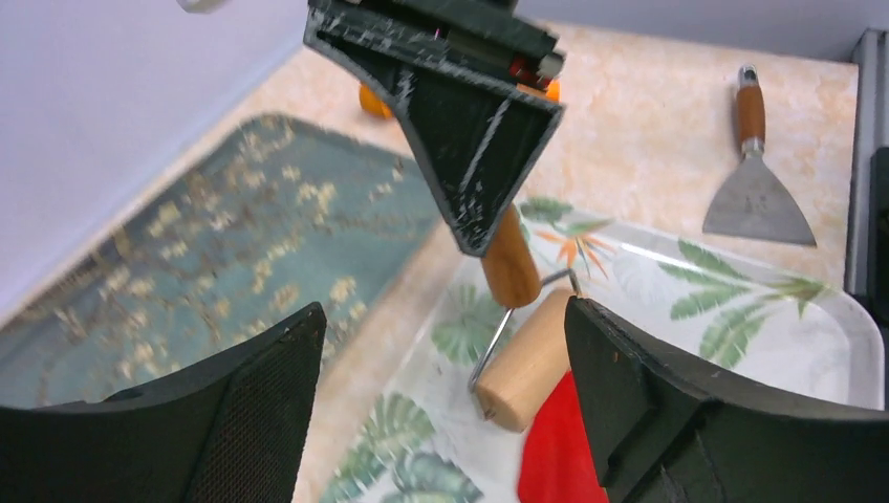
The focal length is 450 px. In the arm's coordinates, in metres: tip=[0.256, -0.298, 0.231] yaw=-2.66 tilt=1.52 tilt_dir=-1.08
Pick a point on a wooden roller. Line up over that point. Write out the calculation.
Wooden roller: pixel (523, 374)
Spot straight below the gripper: (495, 460)
Error right in the image: about 0.023 m
Error up in the image: about 0.030 m
Image right, in the arm's axes = (cos(yaw), sin(yaw)) = (cos(-2.66), sin(-2.66)) = (-0.886, -0.463)
Image up, in the arm's axes = (-sin(yaw), cos(yaw)) = (0.463, -0.886)
Move = error right * image right + error up * image up = 0.023 * (-0.886, -0.463) + 0.030 * (0.463, -0.886) = (-0.006, -0.037) m
Target = tip + move = (0.256, -0.298) + (-0.006, -0.037) = (0.250, -0.335) m
Distance to move = sqrt((-0.006)^2 + (-0.037)^2) = 0.037 m
Lined up already (within 0.02 m)? 0.037 >= 0.02, so no
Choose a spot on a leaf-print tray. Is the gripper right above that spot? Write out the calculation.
Leaf-print tray: pixel (757, 319)
Spot straight below the gripper: (495, 460)
Error right in the image: about 0.212 m
Error up in the image: about 0.099 m
Image right, in the arm's axes = (cos(yaw), sin(yaw)) = (cos(-2.66), sin(-2.66)) = (-0.886, -0.463)
Image up, in the arm's axes = (-sin(yaw), cos(yaw)) = (0.463, -0.886)
Move = error right * image right + error up * image up = 0.212 * (-0.886, -0.463) + 0.099 * (0.463, -0.886) = (-0.142, -0.186) m
Target = tip + move = (0.256, -0.298) + (-0.142, -0.186) = (0.114, -0.484) m
Distance to move = sqrt((-0.142)^2 + (-0.186)^2) = 0.234 m
Lined up (within 0.02 m)? 0.234 >= 0.02, so no
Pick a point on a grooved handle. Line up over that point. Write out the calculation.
Grooved handle: pixel (507, 262)
Spot straight below the gripper: (495, 460)
Error right in the image: about 0.019 m
Error up in the image: about 0.067 m
Image right, in the arm's axes = (cos(yaw), sin(yaw)) = (cos(-2.66), sin(-2.66)) = (-0.886, -0.463)
Image up, in the arm's axes = (-sin(yaw), cos(yaw)) = (0.463, -0.886)
Move = error right * image right + error up * image up = 0.019 * (-0.886, -0.463) + 0.067 * (0.463, -0.886) = (0.014, -0.068) m
Target = tip + move = (0.256, -0.298) + (0.014, -0.068) = (0.270, -0.366) m
Distance to move = sqrt(0.014^2 + (-0.068)^2) = 0.069 m
Lined up already (within 0.02 m)? 0.069 >= 0.02, so no
